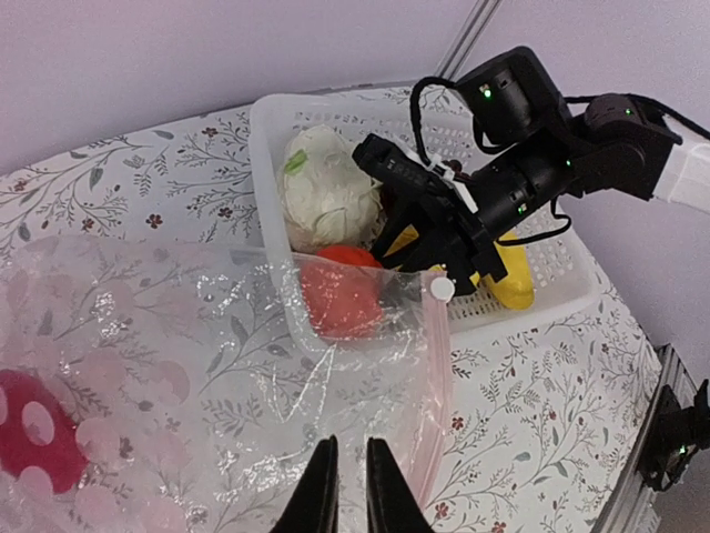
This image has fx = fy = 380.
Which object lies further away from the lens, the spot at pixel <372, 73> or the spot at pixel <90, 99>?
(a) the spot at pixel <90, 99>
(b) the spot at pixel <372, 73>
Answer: b
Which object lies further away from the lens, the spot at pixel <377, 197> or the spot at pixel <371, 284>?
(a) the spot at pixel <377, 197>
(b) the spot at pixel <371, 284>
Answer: a
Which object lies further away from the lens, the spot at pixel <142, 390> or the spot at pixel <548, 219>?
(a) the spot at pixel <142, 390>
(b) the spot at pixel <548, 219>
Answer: b
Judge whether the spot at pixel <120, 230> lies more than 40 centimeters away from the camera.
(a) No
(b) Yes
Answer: a
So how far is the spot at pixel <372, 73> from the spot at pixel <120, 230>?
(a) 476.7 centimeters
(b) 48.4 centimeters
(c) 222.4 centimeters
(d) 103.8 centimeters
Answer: b
